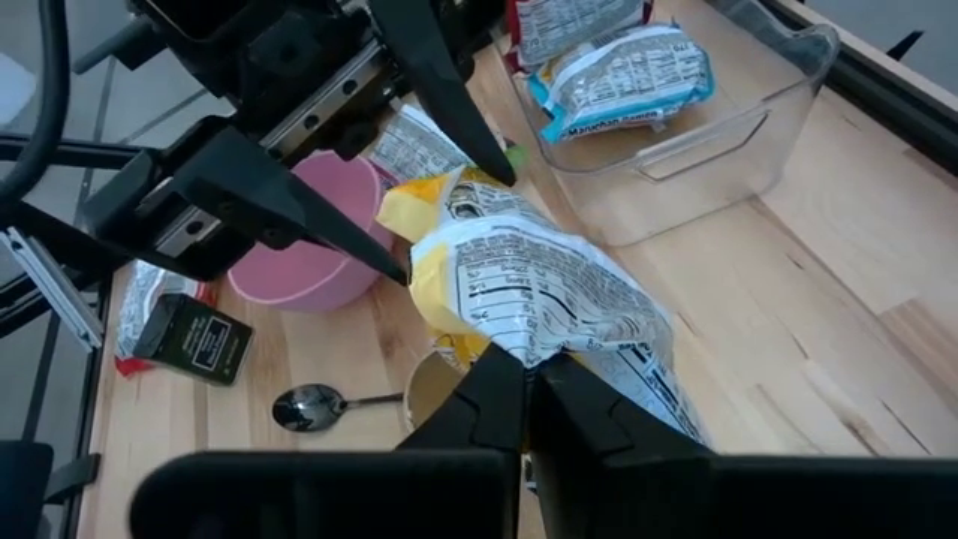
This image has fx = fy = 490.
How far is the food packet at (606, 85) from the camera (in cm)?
38.0
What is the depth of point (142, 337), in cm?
38.8
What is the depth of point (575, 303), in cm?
10.5
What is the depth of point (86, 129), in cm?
282.7
